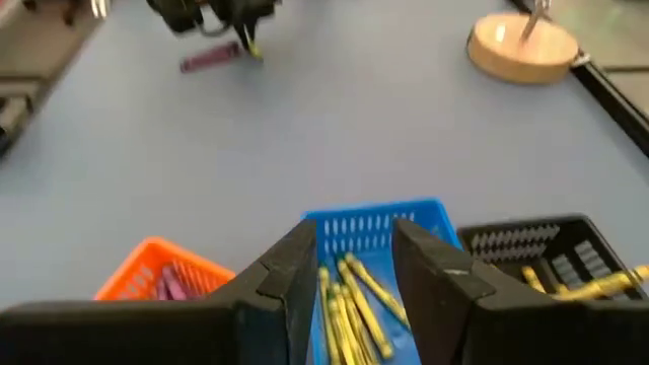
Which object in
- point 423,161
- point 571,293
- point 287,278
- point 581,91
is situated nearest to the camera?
point 287,278

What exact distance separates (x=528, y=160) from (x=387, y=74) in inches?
8.26

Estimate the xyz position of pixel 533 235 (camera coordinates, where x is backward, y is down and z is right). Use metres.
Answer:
(-0.266, 0.044, 0.172)

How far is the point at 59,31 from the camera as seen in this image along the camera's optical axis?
51.2 centimetres

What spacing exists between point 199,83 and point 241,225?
23.5 cm

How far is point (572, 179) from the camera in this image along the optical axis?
13.79 inches

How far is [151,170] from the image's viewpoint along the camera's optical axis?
347 mm

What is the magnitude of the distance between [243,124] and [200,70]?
0.133m

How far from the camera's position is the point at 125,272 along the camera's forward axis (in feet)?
0.723

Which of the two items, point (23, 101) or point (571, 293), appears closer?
point (571, 293)

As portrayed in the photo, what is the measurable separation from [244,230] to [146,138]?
0.175 metres

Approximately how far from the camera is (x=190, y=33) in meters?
0.519

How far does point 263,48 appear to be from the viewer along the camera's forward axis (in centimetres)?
49.8

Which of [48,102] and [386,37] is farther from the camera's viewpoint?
[386,37]

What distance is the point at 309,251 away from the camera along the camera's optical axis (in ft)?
0.273

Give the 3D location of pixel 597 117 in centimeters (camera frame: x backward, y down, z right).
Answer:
(-41.4, -8.1, 34.8)

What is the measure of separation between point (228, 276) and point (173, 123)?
247mm

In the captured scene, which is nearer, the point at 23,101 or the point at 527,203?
the point at 527,203

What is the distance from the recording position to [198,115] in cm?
40.3

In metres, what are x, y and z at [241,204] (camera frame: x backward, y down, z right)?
(-0.324, 0.023, -0.079)

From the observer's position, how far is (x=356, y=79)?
452mm

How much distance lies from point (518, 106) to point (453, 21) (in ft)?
0.732

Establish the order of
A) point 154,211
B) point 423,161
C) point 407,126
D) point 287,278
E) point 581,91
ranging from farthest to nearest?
point 581,91
point 407,126
point 423,161
point 154,211
point 287,278
